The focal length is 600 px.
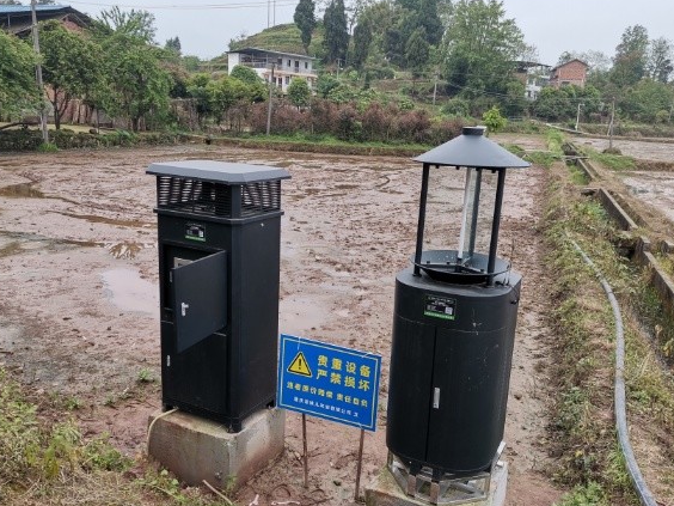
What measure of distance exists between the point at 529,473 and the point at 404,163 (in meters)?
26.5

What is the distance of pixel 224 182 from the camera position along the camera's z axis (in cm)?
330

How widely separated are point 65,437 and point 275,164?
76.9 feet

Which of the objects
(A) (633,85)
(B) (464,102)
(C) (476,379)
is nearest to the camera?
(C) (476,379)

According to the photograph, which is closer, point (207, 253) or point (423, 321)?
point (423, 321)

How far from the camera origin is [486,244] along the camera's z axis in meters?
3.28

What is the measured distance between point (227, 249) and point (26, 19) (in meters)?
38.5

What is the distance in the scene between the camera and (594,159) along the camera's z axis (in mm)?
28455

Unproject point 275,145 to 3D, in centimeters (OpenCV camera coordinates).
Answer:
(-341, -595, 3337)

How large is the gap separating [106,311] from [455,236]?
191 inches

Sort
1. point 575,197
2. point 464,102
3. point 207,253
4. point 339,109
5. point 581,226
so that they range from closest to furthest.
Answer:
point 207,253, point 581,226, point 575,197, point 339,109, point 464,102

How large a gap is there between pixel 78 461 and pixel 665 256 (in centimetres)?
1091

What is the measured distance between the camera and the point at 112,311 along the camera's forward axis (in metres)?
7.09

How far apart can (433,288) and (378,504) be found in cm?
123

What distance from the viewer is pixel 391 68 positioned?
216 ft

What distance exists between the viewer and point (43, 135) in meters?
26.2

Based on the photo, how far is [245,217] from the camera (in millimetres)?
3421

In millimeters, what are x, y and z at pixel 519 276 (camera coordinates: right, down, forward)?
(967, 127, 3152)

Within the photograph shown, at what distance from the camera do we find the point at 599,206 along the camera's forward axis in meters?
15.6

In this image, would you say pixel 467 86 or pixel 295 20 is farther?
pixel 295 20

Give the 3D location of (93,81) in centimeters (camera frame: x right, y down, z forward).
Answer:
(-1118, -784, 2789)

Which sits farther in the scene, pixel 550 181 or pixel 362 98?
pixel 362 98

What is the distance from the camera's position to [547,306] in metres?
7.98
